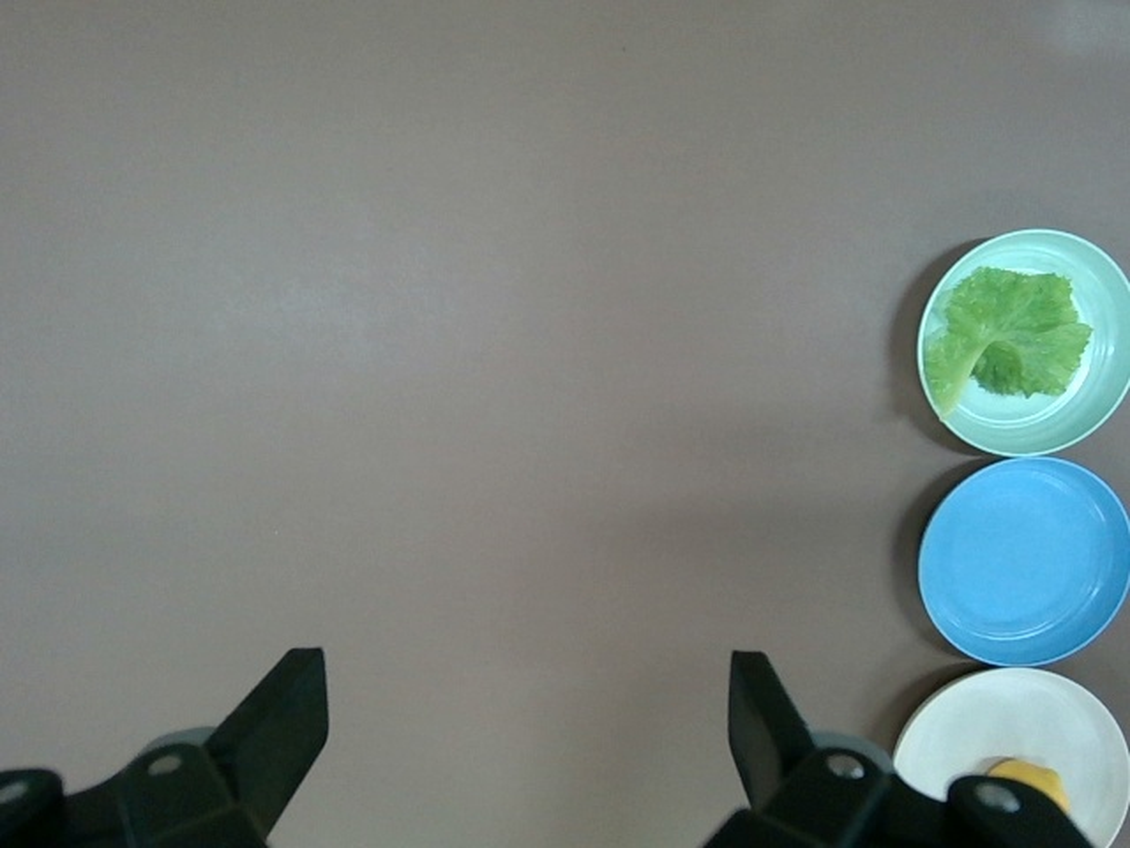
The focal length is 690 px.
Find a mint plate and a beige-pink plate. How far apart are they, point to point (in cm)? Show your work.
Mint plate: at (1060, 424), depth ≈ 61.4 cm
Beige-pink plate: at (1040, 718), depth ≈ 65.2 cm
Offset in the image plane ≈ 28.2 cm
Depth offset = 65.2 - 61.4 = 3.8 cm
Straight-line distance = √(offset in the image plane² + depth offset²) = √(28.2² + 3.8²) = 28.5 cm
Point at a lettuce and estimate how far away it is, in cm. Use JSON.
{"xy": [1007, 336], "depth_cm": 59.9}
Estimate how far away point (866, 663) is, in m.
0.653
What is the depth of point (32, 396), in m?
0.615
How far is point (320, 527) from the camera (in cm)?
63.2
